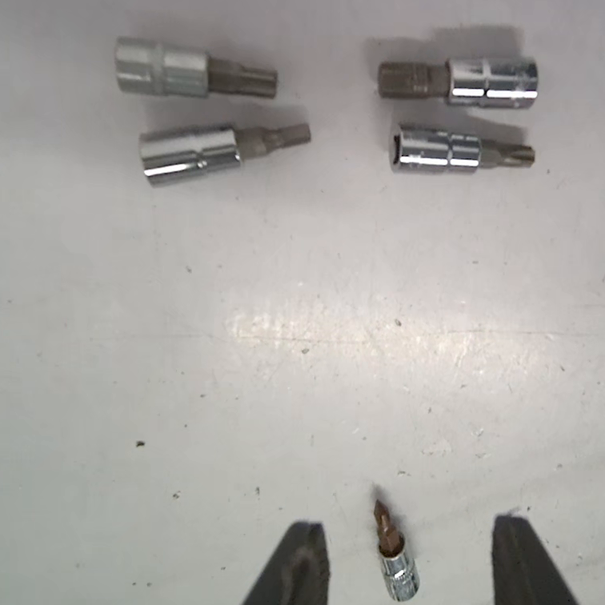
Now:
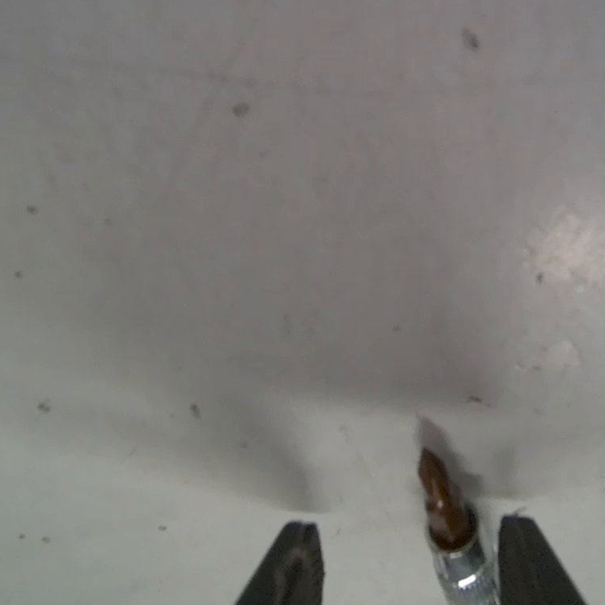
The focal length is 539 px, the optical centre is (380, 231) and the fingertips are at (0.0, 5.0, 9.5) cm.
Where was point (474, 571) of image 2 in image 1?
[404, 567]
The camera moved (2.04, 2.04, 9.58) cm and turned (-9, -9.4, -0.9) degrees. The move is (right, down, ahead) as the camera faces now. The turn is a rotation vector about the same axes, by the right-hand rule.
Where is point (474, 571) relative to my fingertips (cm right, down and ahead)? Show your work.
In image 1: (404, 567)
Lens distortion: small, but non-square pixels can throw off triangulation
Depth ≈ 10.5 cm
Right of the camera ≈ 1.8 cm
Down from the camera ≈ 6.2 cm
Offset = (right, down, depth) − fingertips = (1.8, 6.2, 10.5) − (0.0, 5.0, 9.5) = (1.8, 1.2, 1.0) cm
Would closing now pinch that exact spot? maybe
